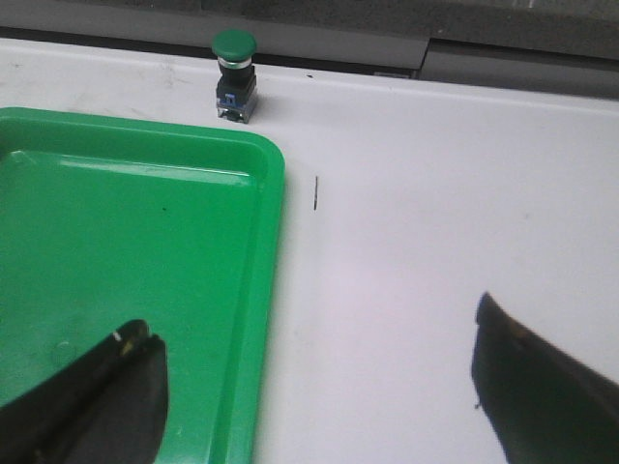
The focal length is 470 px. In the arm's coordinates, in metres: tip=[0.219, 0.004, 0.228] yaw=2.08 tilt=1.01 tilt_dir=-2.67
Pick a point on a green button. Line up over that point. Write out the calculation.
Green button: at (233, 43)
Spot straight below the gripper: below the picture
Offset right in the picture ≈ -0.057 m
Offset up in the picture ≈ 0.320 m
Picture right, in the arm's axes = (cos(yaw), sin(yaw)) = (cos(2.08), sin(2.08)) = (-0.487, 0.873)
Picture up, in the arm's axes = (-sin(yaw), cos(yaw)) = (-0.873, -0.487)
Move = offset right × picture right + offset up × picture up = -0.057 × (-0.487, 0.873) + 0.320 × (-0.873, -0.487) = (-0.252, -0.206) m
New position = tip + move = (0.219, 0.004) + (-0.252, -0.206) = (-0.033, -0.202) m
Distance to move = √((-0.252)² + (-0.206)²) = 0.325 m
Lined up already (within 0.02 m)? 0.325 ≥ 0.02, so no
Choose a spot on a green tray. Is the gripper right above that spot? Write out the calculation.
Green tray: at (133, 219)
Spot straight below the gripper: below the picture
Offset right in the picture ≈ -0.131 m
Offset up in the picture ≈ 0.186 m
Picture right, in the arm's axes = (cos(yaw), sin(yaw)) = (cos(2.08), sin(2.08)) = (-0.487, 0.873)
Picture up, in the arm's axes = (-sin(yaw), cos(yaw)) = (-0.873, -0.487)
Move = offset right × picture right + offset up × picture up = -0.131 × (-0.487, 0.873) + 0.186 × (-0.873, -0.487) = (-0.099, -0.205) m
New position = tip + move = (0.219, 0.004) + (-0.099, -0.205) = (0.120, -0.201) m
Distance to move = √((-0.099)² + (-0.205)²) = 0.228 m
Lined up (within 0.02 m)? 0.228 ≥ 0.02, so no
